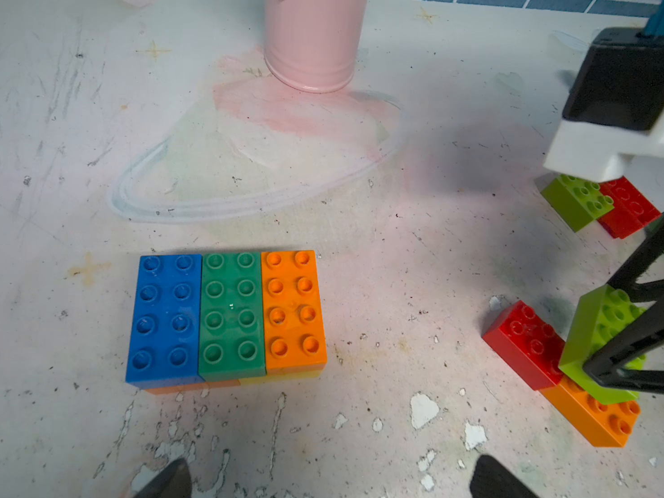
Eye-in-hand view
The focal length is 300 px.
Please tell me the depth of the green brick at (232,297) as seen from the camera. Report lengths in cm.

16.4cm.

Please tell me the depth of the built block at (295,340) as seen from the camera. Report lengths in cm.

16.0cm.

Compute the x-y correction (tool frame, no approach) needed to point the gripper at the green brick at (232,297). Report lengths in cm.

5.4cm to the left / 1.0cm up.

Which way must you shift to be aligned with the built block at (295,340): left or right?

Left.

